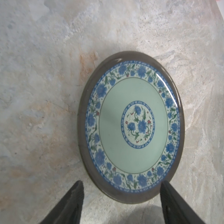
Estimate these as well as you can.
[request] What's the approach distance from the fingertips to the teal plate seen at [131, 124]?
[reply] 0.063 m
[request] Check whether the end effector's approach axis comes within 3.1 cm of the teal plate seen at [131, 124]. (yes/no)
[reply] yes
